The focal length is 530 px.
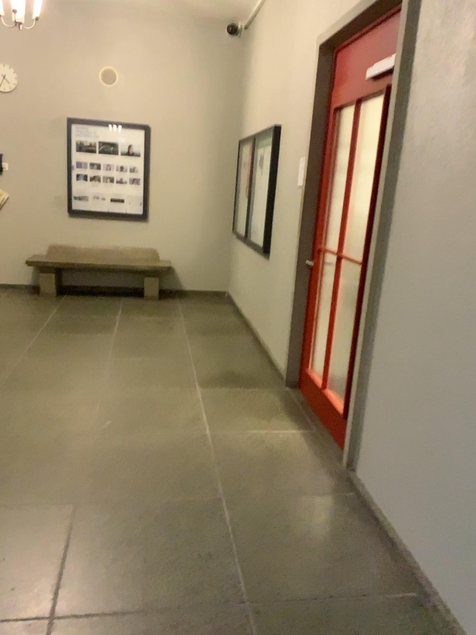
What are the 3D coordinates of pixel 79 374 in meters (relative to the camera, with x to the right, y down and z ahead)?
(-1.19, 0.48, 3.96)

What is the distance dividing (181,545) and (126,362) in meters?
2.27

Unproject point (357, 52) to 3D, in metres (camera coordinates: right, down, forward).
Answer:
(0.71, -1.54, 3.13)

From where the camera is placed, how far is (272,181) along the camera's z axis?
4.77m

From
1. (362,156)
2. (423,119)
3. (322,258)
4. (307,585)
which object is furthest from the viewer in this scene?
(322,258)

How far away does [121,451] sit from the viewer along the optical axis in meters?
2.90

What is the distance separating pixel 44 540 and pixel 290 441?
1507 mm

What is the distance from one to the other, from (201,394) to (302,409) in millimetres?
736

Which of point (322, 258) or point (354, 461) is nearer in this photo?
point (354, 461)

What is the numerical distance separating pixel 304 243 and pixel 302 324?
61 centimetres

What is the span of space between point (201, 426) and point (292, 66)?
9.70ft

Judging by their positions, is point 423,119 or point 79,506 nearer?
point 423,119

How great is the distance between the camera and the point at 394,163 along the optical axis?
239 centimetres

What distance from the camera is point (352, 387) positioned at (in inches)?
109

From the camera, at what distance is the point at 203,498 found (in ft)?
8.32

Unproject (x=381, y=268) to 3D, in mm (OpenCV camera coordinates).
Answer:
(688, -203, 2500)

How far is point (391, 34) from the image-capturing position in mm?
2658

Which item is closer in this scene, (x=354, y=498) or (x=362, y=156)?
(x=354, y=498)

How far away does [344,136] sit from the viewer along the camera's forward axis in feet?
10.7

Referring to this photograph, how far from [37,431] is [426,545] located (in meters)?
2.17

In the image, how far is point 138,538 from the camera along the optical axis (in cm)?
222

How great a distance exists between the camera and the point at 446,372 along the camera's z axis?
195cm

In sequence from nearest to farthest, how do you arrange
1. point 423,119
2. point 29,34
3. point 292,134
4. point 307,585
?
point 307,585 → point 423,119 → point 292,134 → point 29,34
